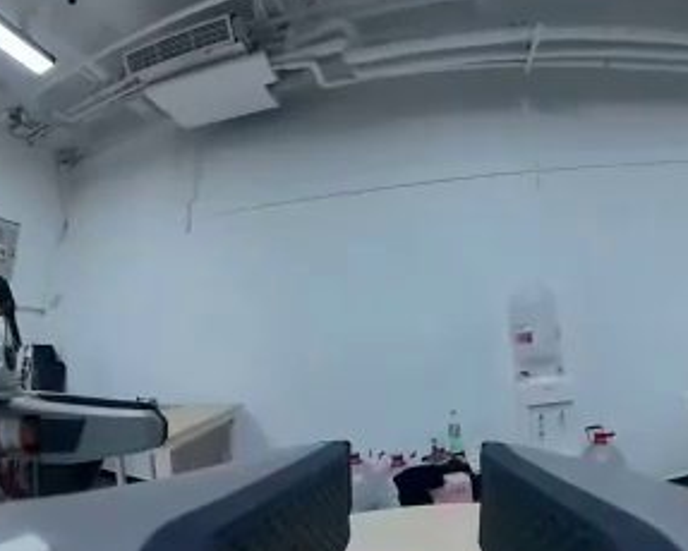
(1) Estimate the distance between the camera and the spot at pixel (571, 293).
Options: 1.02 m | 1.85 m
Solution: 1.85 m
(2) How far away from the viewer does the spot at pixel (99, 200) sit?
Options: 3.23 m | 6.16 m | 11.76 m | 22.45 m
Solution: 3.23 m
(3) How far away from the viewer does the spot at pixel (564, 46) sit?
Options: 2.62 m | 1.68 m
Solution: 1.68 m
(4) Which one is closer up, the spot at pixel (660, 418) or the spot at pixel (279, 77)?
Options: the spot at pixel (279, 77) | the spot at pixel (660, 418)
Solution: the spot at pixel (660, 418)
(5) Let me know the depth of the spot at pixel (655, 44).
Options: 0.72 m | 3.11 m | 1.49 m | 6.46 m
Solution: 1.49 m
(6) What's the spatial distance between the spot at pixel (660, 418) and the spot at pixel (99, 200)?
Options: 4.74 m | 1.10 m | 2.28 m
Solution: 4.74 m
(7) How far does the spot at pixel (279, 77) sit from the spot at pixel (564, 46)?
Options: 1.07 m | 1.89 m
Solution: 1.89 m
